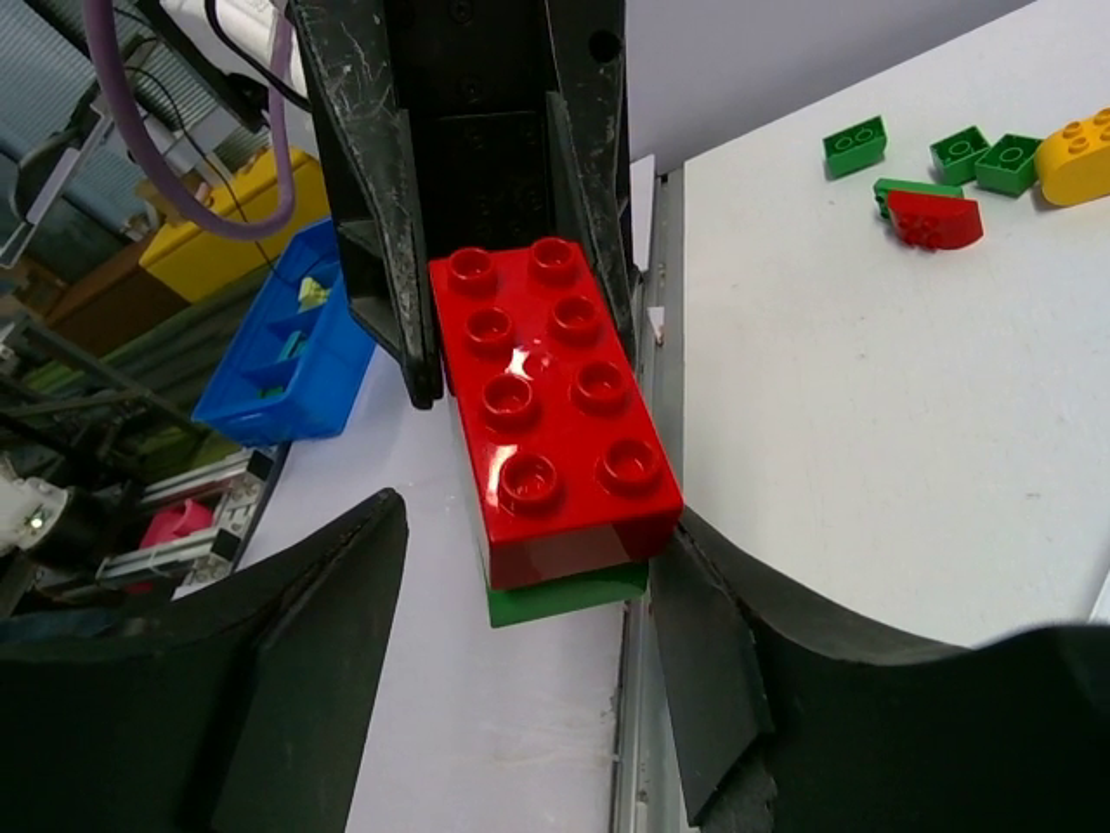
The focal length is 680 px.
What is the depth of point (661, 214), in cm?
69.6
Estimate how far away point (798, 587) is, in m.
0.092
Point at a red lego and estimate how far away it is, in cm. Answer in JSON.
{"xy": [576, 485], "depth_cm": 10.6}
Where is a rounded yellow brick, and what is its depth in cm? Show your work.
Location: (1072, 157)
Opposite edges: (1072, 122), (1072, 203)
Apparent span = 203 − 122 = 81 px
Real span ≈ 5.0 cm
Distance from the camera = focal length × real span / apparent span = 680 × 5.0 / 81 = 42.0 cm
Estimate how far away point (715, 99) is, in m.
0.706
